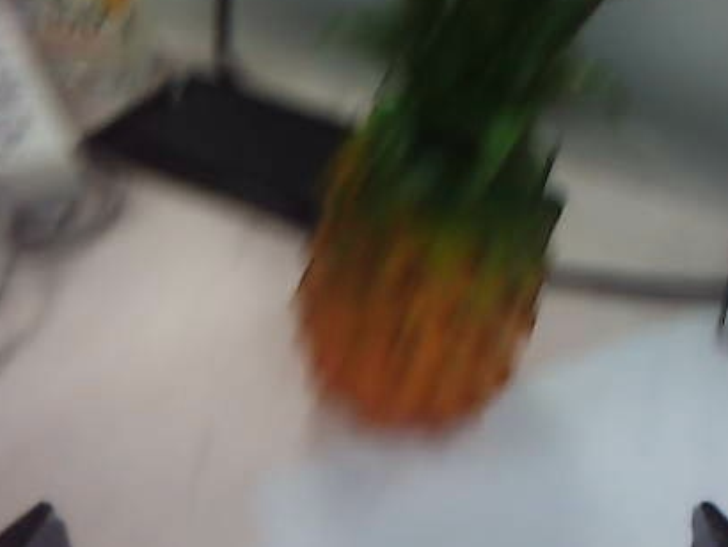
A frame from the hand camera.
Q: how far are the fingertips from the pineapple near (x=419, y=288)?
A. 38.3 cm
B. 82.4 cm
C. 17.8 cm
D. 177.4 cm
=> C.
